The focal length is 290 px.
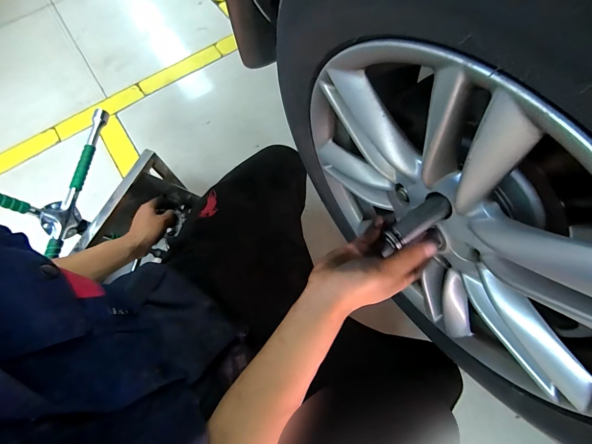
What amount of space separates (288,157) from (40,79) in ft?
3.479

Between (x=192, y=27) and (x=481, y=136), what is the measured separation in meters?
1.232

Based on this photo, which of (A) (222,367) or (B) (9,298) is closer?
(B) (9,298)

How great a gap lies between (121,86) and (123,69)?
7.3 centimetres

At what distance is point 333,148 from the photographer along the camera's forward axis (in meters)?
0.479

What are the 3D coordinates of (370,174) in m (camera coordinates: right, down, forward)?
(0.110, -0.070, 0.434)

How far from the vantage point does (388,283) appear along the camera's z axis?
28.8 centimetres

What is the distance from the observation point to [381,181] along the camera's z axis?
42.4 centimetres

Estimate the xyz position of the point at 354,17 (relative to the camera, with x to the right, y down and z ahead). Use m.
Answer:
(0.046, -0.161, 0.231)

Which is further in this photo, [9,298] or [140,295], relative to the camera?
[140,295]

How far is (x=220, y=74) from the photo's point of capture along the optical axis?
1.024 metres

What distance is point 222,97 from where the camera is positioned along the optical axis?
994 millimetres

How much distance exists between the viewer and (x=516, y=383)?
1.249ft

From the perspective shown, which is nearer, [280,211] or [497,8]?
[497,8]

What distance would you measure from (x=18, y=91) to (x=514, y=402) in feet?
5.135

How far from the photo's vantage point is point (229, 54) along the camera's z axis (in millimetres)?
1047

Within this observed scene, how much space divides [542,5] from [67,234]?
682 millimetres

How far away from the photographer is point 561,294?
24.3 cm

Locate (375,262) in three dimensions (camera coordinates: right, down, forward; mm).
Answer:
(78, 40, 288)

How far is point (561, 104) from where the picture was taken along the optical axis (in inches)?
5.83

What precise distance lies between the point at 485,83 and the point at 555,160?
0.172m

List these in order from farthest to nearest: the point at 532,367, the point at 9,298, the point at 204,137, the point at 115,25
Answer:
1. the point at 115,25
2. the point at 204,137
3. the point at 532,367
4. the point at 9,298

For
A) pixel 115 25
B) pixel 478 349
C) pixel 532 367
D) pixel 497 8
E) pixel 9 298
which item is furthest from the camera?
pixel 115 25
